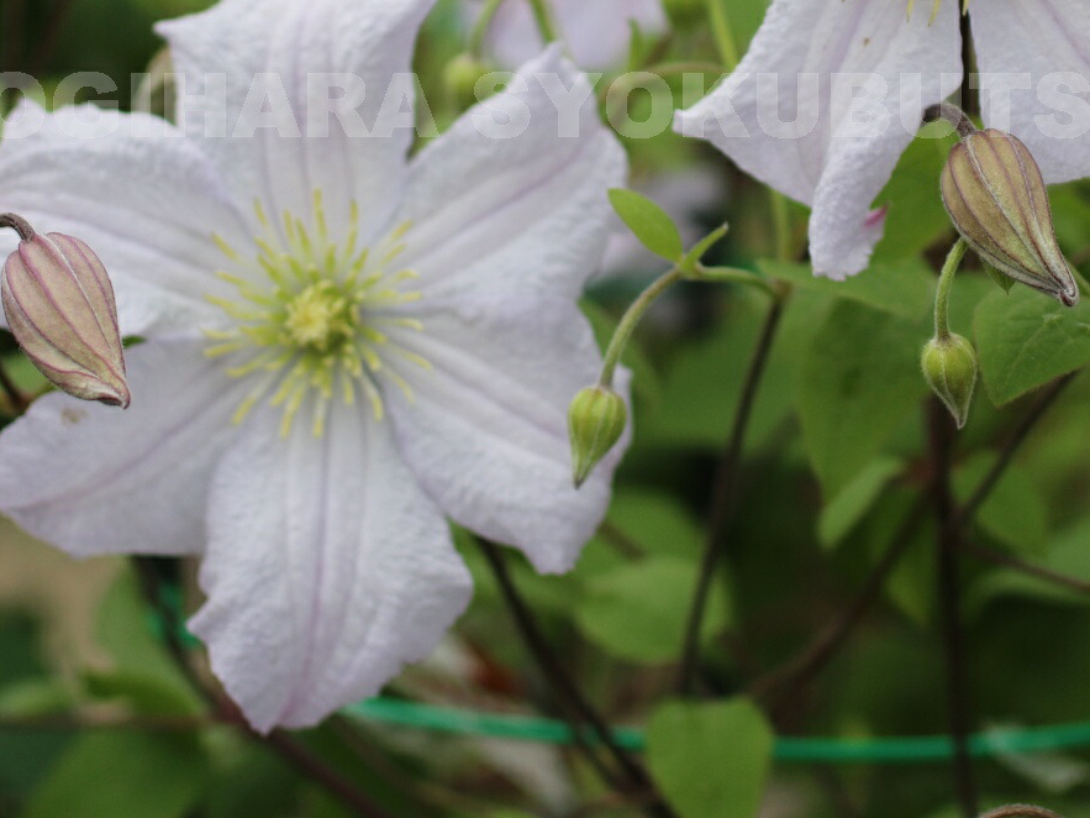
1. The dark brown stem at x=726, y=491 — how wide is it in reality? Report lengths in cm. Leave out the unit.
0.2
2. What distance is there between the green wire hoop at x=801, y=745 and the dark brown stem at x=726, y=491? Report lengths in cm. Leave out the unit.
5.0
